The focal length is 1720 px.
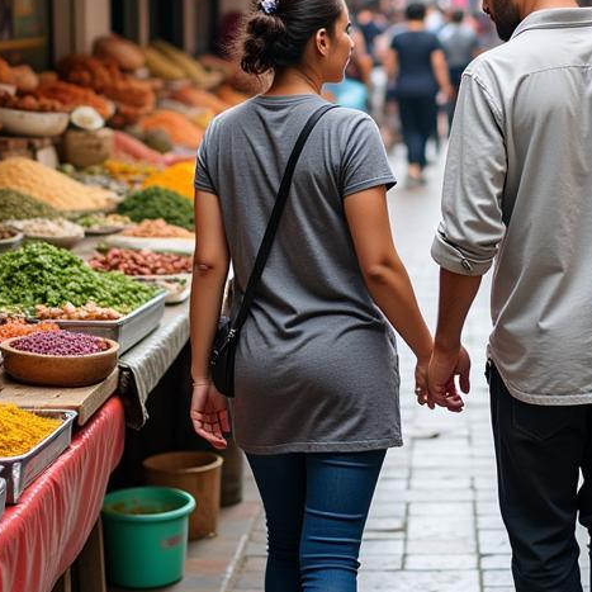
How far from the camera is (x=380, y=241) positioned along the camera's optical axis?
4.26 meters

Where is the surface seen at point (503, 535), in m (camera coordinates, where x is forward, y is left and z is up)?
(6.79, -0.82, -0.95)

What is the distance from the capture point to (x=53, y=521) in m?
4.24

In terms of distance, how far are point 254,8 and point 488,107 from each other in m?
0.74

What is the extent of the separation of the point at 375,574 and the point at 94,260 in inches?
69.6

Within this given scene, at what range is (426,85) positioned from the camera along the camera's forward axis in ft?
62.0

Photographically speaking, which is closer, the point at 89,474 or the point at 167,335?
the point at 89,474

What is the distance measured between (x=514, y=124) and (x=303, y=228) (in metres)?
0.58

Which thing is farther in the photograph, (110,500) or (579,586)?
(110,500)

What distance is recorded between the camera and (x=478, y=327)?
11688 millimetres

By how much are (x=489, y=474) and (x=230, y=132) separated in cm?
377

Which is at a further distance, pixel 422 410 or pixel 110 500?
pixel 422 410

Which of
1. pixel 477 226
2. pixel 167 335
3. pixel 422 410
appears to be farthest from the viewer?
pixel 422 410

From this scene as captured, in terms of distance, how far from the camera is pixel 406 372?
37.1ft

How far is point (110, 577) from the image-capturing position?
249 inches

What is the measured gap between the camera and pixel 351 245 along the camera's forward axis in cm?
434

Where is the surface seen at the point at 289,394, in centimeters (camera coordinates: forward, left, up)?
(426, 1, -24)

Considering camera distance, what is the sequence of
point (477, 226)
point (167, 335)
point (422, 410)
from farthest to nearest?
1. point (422, 410)
2. point (167, 335)
3. point (477, 226)

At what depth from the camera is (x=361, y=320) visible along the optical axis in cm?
432

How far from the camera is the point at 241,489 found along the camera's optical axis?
753cm

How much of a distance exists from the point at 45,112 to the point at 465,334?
10.7 ft

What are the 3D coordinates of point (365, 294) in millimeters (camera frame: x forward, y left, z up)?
(4352, -177, 3)

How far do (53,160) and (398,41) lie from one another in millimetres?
10041
